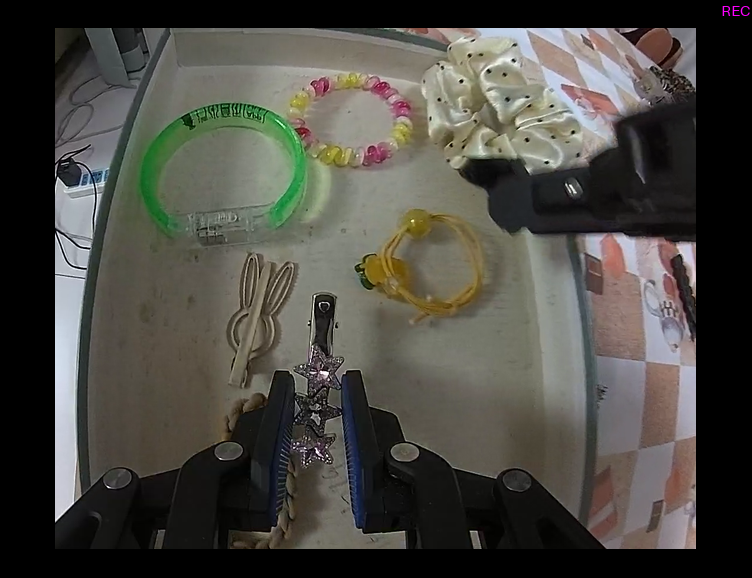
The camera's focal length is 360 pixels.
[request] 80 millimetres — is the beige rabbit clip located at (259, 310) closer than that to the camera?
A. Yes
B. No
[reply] B
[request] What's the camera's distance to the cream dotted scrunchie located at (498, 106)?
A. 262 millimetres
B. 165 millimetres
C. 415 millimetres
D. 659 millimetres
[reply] B
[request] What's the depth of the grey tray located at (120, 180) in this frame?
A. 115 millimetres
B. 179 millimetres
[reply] A
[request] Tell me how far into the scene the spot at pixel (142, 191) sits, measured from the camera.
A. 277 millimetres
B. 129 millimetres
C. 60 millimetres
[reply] B
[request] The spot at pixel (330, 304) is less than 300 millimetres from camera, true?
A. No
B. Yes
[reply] B
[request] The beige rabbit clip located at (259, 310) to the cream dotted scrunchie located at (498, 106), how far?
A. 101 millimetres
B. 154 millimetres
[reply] B
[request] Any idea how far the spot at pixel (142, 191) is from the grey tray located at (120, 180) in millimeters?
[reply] 15 millimetres
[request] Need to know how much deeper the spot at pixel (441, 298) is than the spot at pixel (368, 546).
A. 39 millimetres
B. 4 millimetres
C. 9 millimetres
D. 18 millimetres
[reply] A
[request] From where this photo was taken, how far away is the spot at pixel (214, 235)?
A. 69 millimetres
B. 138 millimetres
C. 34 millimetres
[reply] B
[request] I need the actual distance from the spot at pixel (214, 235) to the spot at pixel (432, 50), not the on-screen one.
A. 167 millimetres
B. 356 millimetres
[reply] A
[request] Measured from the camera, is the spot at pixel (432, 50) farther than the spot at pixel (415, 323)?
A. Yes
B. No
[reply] A
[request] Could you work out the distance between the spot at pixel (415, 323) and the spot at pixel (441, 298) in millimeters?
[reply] 18 millimetres
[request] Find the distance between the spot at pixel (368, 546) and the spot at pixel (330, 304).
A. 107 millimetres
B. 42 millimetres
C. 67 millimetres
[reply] A
